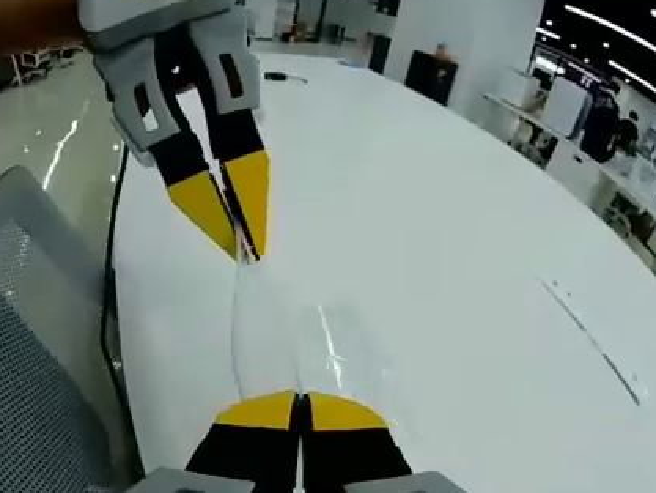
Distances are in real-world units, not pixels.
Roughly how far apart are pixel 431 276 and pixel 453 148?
581 millimetres

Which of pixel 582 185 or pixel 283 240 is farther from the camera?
pixel 582 185

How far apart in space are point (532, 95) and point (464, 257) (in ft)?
7.746

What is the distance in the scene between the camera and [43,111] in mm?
2464

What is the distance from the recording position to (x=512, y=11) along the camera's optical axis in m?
2.003

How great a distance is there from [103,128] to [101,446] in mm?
3052

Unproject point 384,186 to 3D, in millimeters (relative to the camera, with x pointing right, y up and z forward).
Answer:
(101, 105, 578)

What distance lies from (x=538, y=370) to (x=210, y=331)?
0.377 m

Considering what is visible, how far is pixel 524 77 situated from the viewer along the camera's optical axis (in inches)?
77.45

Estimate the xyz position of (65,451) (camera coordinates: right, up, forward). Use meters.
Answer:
(-0.174, -0.145, 0.142)

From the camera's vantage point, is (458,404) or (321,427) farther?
(458,404)

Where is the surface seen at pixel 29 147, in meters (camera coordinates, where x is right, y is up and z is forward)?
(-2.552, 0.835, 1.905)

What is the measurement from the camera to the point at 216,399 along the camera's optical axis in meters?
0.242

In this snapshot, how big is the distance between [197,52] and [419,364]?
320 millimetres

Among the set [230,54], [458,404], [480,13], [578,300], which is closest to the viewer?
[230,54]

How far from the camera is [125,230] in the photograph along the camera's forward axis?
0.359m

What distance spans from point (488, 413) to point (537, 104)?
2.573 m

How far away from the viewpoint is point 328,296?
357 millimetres

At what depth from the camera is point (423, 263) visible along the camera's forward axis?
17.22 inches

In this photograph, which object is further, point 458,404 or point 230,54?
point 458,404

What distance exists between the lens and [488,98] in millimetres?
2346

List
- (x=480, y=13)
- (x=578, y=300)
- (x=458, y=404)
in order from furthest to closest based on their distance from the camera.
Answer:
(x=480, y=13) → (x=578, y=300) → (x=458, y=404)

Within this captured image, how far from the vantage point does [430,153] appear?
773mm
